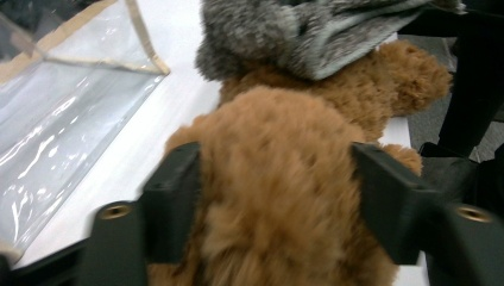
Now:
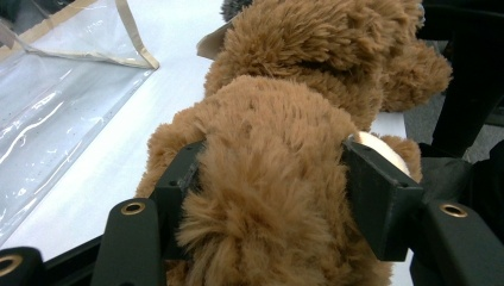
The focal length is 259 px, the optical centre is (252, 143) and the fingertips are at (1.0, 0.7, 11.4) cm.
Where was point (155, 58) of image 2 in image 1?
[166, 65]
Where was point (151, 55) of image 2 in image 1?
[162, 61]
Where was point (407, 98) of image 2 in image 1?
[409, 106]
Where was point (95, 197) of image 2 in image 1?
[114, 198]
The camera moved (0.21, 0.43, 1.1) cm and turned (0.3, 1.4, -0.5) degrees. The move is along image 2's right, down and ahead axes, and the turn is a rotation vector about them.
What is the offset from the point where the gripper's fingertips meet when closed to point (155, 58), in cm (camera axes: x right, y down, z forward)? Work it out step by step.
In image 1: (166, 65)
Lens distortion: small
With the camera's turn undone = (166, 65) rotated by (-0.3, -1.4, 0.5) degrees = (160, 65)
Shift in y = 65 - 58 = 7 px, too small to triangulate
Depth by eye ≈ 31.8 cm
Right of the camera = (x - centre x) · depth / focal length = (155 - 252) · 31.8 / 259 = -11.9 cm
Down from the camera = (y - centre y) · depth / focal length = (58 - 143) · 31.8 / 259 = -10.4 cm
From the fingertips = (right, down, depth) - fingertips = (-11.9, -10.4, 31.8) - (1.0, 0.7, 11.4) = (-12.9, -11.1, 20.4) cm
Between the fingers? no
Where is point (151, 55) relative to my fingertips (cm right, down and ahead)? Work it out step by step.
In image 1: (162, 61)
Lens distortion: small
With the camera's turn undone = (162, 61) rotated by (-0.3, -1.4, 0.5) degrees = (156, 61)
Shift in y = 61 - 55 = 6 px, too small to triangulate
Depth by eye ≈ 31.5 cm
Right of the camera = (x - centre x) · depth / focal length = (151 - 252) · 31.5 / 259 = -12.3 cm
Down from the camera = (y - centre y) · depth / focal length = (55 - 143) · 31.5 / 259 = -10.7 cm
From the fingertips = (right, down, depth) - fingertips = (-12.3, -10.7, 31.5) - (1.0, 0.7, 11.4) = (-13.3, -11.4, 20.1) cm
Between the fingers? no
